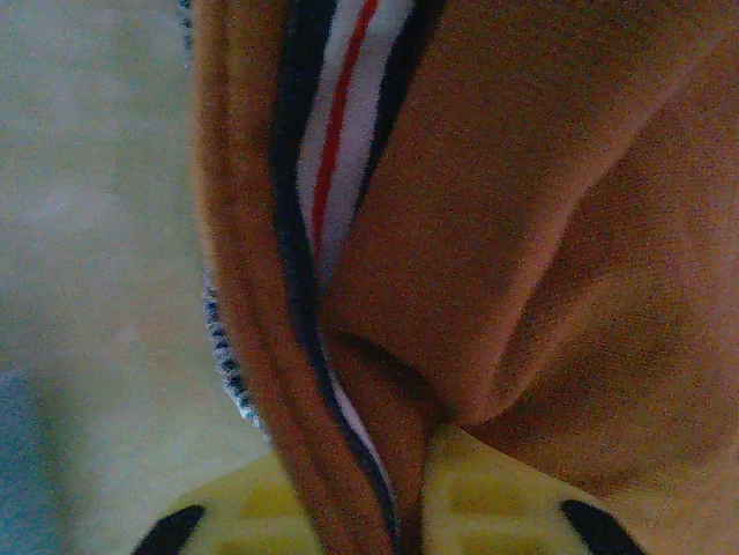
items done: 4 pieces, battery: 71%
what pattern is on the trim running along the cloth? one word Striped
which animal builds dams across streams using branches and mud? The beaver
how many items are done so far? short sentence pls 4 pieces are done so far.
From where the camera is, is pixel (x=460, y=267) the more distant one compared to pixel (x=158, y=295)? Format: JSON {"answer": false}
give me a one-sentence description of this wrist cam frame A yellow gripper is at an orange-brown piece of fabric with a striped trim, lying over a pale surface.
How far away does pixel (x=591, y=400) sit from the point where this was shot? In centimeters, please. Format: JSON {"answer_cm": 13.3}
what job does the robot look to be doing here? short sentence It seems to be gripping or handling a piece of clothing, perhaps to fold or move it.
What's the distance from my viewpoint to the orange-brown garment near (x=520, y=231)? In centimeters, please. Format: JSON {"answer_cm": 8.7}
